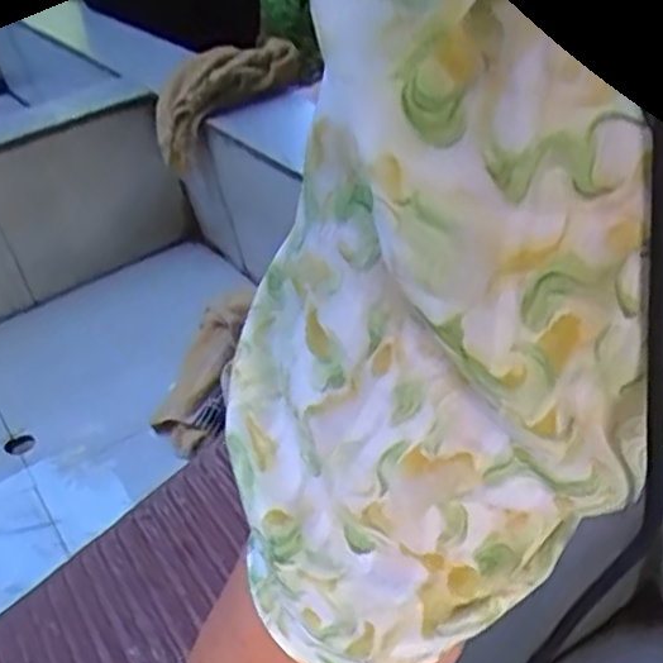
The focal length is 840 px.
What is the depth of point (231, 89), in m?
0.780
